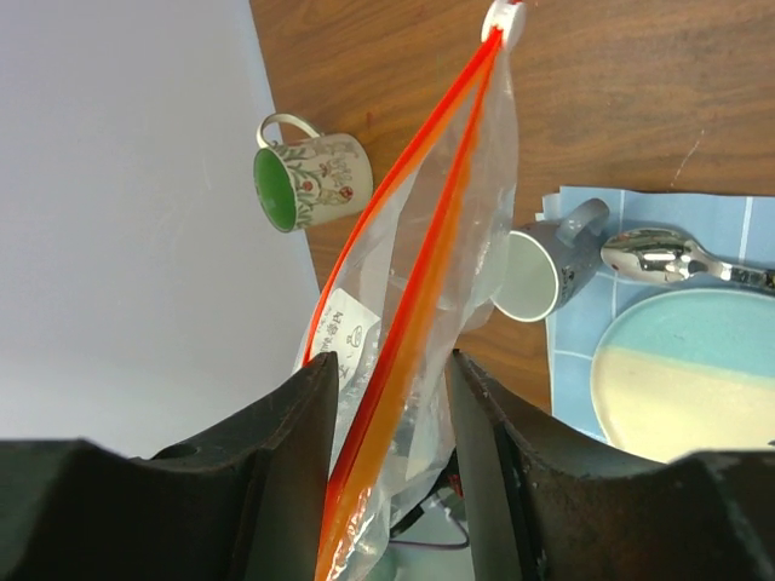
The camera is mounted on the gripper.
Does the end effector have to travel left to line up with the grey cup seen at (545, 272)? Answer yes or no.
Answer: no
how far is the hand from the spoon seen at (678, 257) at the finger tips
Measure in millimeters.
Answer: about 260 millimeters
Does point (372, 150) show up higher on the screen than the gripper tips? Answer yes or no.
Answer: yes
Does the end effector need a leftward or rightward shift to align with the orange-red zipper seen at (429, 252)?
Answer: right
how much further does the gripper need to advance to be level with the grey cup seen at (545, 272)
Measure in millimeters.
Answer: about 143 millimeters
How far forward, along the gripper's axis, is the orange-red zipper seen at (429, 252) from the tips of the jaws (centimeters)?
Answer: about 2.2 centimeters
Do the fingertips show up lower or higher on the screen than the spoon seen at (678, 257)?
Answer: lower
